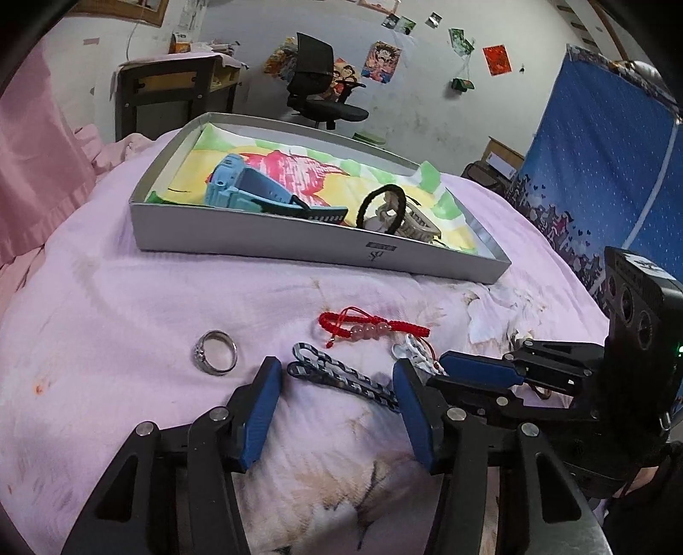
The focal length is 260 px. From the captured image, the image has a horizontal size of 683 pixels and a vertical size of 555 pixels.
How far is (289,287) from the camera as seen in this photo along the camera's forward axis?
139mm

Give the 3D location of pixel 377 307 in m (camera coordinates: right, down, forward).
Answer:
(0.023, 0.006, 0.154)

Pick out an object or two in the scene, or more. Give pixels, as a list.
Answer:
- black-and-white braided bracelet (341, 376)

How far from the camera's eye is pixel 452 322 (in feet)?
0.578

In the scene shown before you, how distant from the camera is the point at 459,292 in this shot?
20.8 centimetres

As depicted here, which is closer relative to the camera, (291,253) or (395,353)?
(395,353)

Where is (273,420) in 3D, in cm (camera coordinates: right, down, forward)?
(-2.4, 4.6, 9.0)

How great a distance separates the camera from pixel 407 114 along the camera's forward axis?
1.817 metres

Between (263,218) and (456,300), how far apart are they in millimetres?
157

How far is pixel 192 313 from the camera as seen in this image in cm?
11.2

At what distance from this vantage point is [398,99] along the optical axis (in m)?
1.700

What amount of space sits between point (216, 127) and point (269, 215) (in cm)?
25.0

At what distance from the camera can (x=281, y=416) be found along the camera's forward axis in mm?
92

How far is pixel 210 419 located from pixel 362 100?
2.299 metres

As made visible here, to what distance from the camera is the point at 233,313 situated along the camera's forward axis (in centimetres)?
12.0

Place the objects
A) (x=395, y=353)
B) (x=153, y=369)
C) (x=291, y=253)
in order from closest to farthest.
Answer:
(x=153, y=369) → (x=395, y=353) → (x=291, y=253)

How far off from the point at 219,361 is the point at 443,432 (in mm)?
89

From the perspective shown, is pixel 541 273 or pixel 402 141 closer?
pixel 541 273
